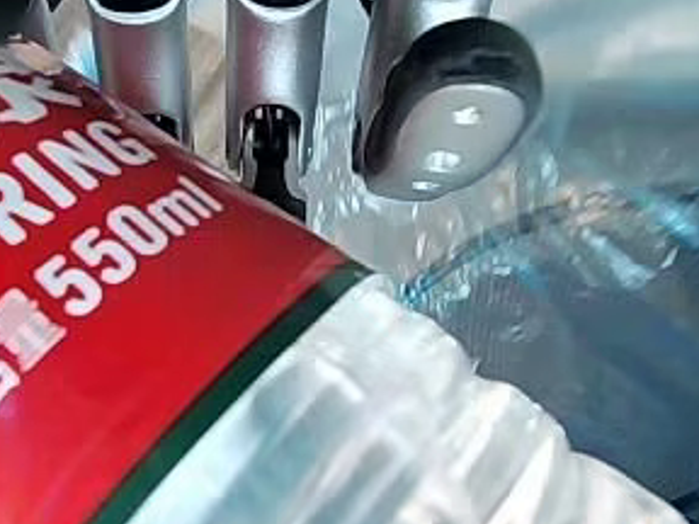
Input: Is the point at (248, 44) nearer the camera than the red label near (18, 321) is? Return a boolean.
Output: false
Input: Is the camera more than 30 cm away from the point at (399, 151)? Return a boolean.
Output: false
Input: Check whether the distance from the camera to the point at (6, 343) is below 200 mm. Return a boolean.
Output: true
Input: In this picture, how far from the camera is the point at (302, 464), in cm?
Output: approximately 7.2 cm
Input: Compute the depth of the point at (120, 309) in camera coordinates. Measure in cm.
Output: approximately 7.3 cm
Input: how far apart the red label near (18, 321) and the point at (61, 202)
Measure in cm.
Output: approximately 1.4 cm
